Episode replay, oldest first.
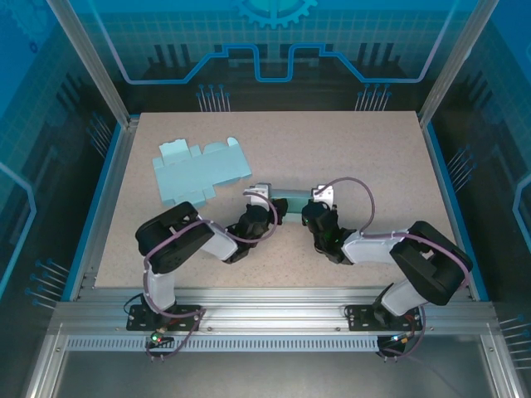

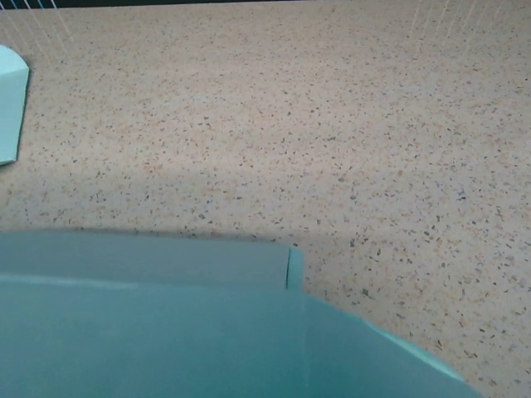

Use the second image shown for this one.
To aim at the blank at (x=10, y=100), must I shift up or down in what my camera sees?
Up.
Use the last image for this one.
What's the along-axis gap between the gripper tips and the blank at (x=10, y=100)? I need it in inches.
9.7 inches.
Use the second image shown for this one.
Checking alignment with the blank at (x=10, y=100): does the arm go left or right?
Left.
